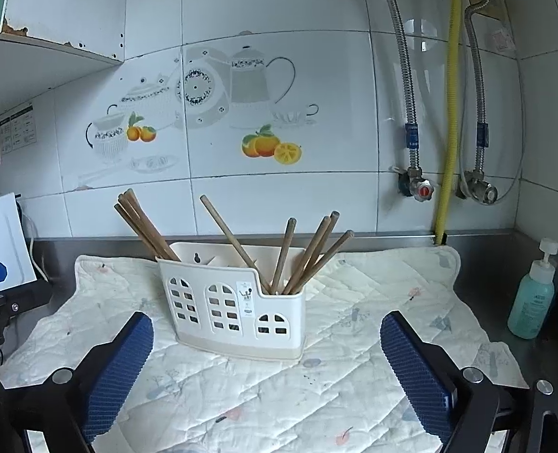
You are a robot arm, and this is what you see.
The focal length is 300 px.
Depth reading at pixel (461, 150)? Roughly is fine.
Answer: 0.43 m.
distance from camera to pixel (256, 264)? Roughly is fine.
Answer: 0.39 m.
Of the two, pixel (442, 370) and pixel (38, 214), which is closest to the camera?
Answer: Pixel (442, 370).
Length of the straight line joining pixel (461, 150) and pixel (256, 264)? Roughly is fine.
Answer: 0.40 m.
